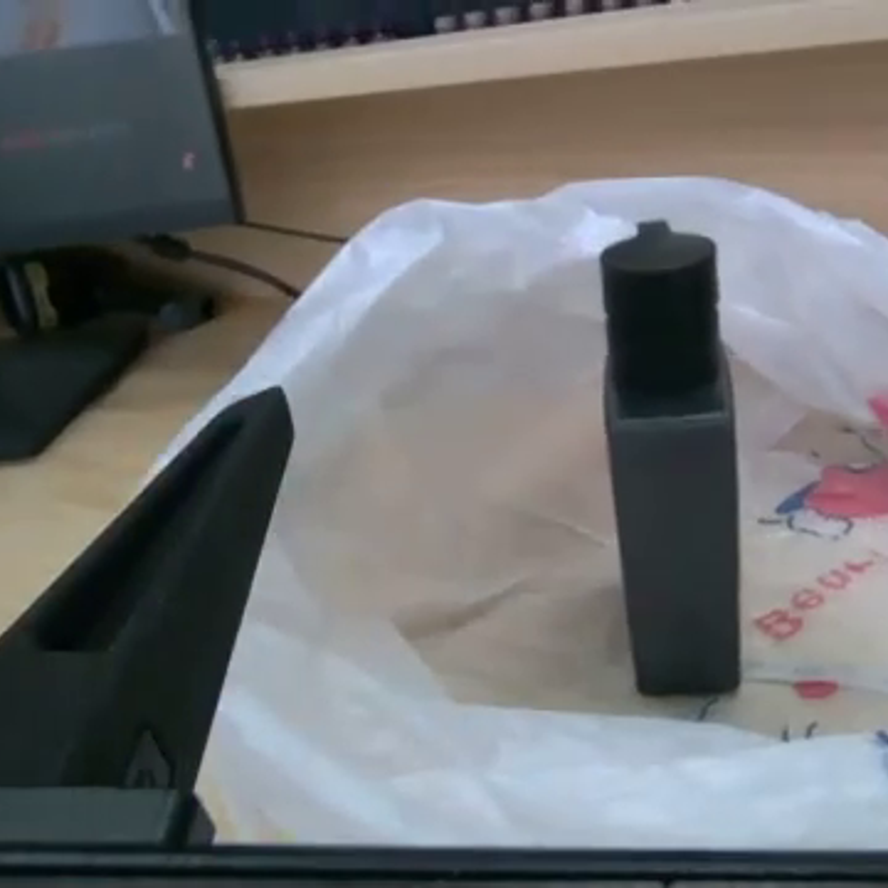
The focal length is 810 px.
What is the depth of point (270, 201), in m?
0.59
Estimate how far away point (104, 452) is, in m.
0.46
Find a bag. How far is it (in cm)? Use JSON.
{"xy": [430, 445], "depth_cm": 29.7}
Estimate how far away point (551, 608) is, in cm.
29.8
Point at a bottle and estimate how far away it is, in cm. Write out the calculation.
Location: (664, 494)
Endpoints: (610, 462), (736, 454)
Apparent size = sqrt((736 - 610)^2 + (462 - 454)^2) = 126 px
True size ≈ 3.3 cm
Distance from the camera = focal length * true size / apparent size = 810 * 3.3 / 126 = 21.2 cm
